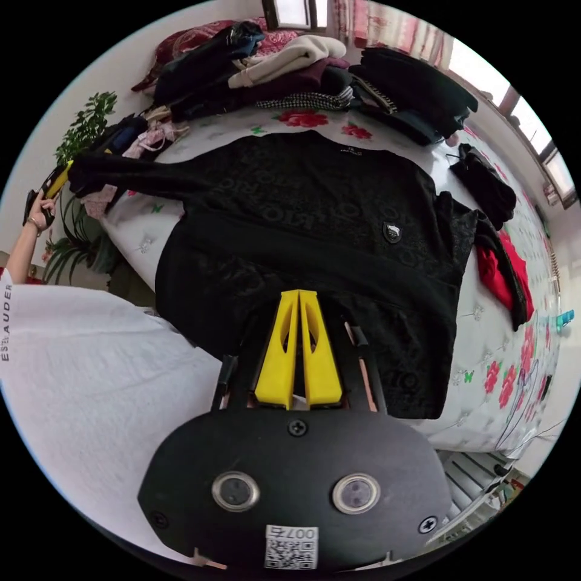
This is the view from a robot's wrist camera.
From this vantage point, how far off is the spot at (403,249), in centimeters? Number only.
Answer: 23.9
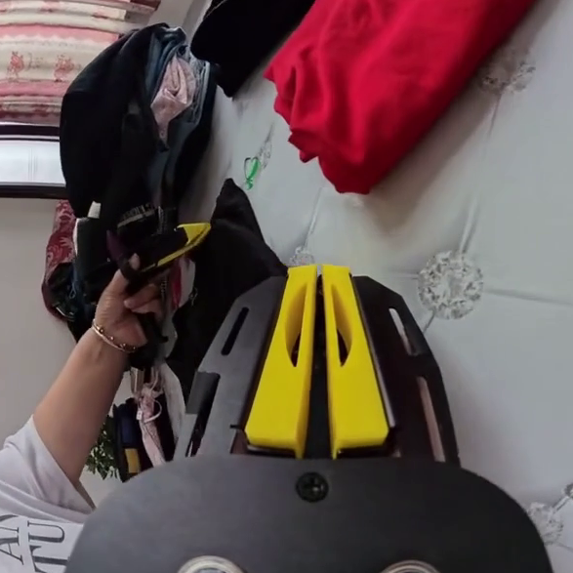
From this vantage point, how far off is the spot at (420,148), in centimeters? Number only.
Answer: 13.0
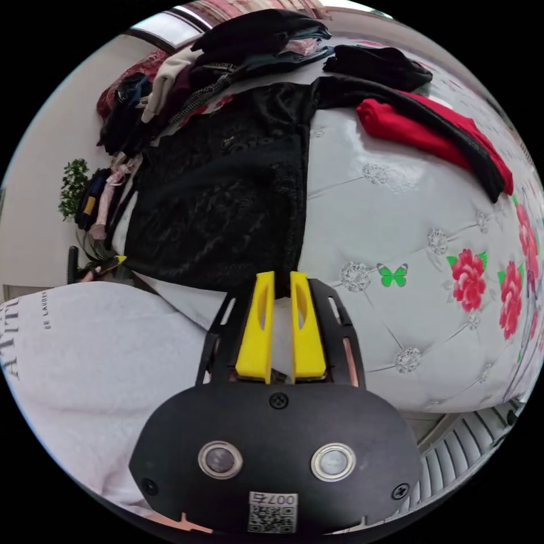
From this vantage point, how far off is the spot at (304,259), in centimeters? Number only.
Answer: 18.2
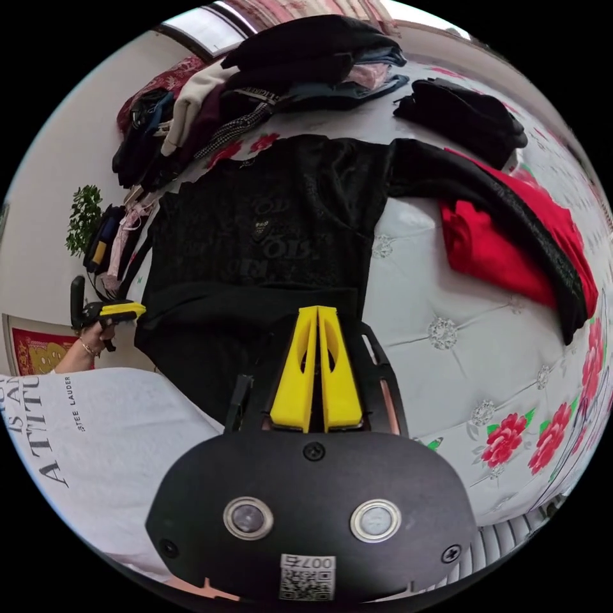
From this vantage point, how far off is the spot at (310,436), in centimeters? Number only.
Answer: 4.8
